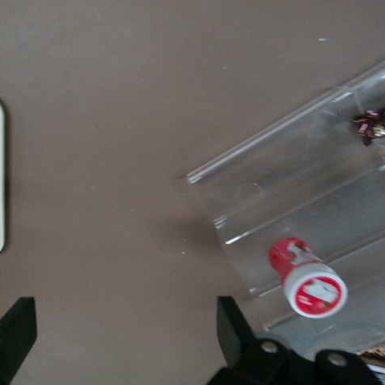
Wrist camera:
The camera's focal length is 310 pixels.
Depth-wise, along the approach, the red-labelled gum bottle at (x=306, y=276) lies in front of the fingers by 13.9 cm.
